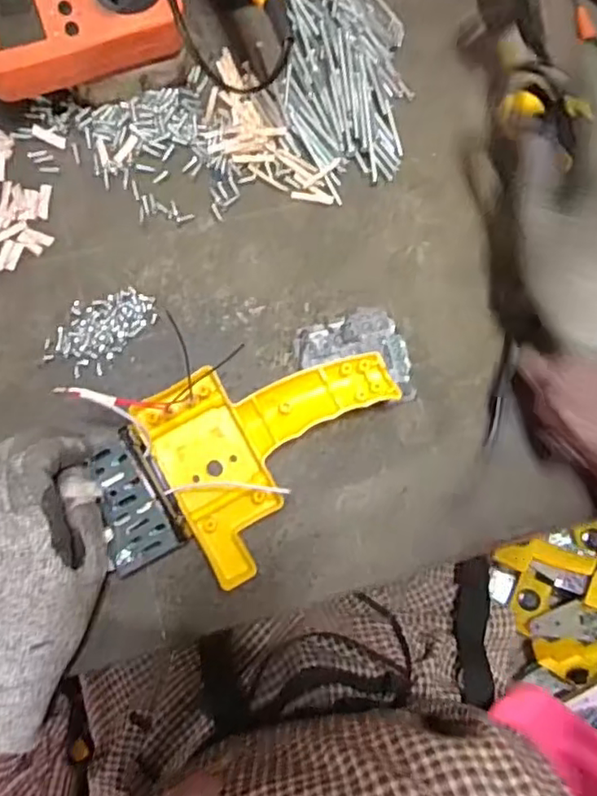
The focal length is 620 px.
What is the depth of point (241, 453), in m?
0.381
